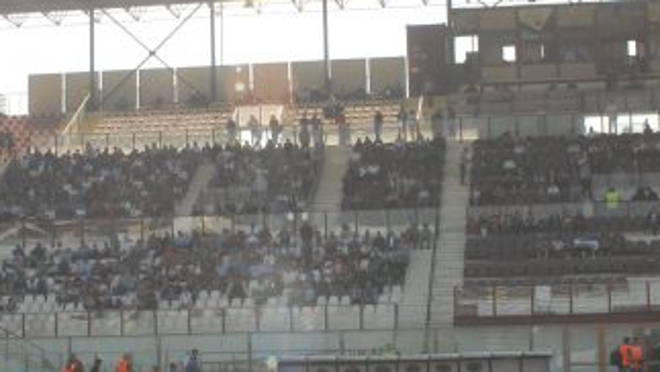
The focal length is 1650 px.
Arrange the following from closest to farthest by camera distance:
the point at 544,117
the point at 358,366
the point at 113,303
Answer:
1. the point at 358,366
2. the point at 113,303
3. the point at 544,117

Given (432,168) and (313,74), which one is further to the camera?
(313,74)

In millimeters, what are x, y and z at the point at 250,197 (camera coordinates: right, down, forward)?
(-2721, 383, 56111)

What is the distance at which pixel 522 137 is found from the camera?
5851cm

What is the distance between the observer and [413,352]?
133 feet

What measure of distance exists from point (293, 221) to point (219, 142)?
33.2 feet

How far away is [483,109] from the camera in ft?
205

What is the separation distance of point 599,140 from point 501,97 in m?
6.72

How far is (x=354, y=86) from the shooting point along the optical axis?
6901 cm

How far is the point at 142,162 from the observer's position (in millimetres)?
60137

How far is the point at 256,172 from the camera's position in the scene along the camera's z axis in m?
57.9

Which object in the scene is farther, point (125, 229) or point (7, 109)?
point (7, 109)

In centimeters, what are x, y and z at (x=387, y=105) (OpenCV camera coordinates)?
(230, -325, 6631)

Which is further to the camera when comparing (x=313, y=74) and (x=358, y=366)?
(x=313, y=74)

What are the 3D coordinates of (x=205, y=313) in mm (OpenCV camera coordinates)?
(-3525, 3610, 46499)

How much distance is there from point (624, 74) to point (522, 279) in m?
18.4

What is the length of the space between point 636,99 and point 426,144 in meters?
8.51

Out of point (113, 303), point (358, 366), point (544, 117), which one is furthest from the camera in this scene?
point (544, 117)

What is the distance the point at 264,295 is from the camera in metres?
48.0

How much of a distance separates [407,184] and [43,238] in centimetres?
1240

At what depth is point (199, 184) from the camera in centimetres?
5827

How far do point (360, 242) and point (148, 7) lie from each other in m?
20.6

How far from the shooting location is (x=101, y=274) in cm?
5136
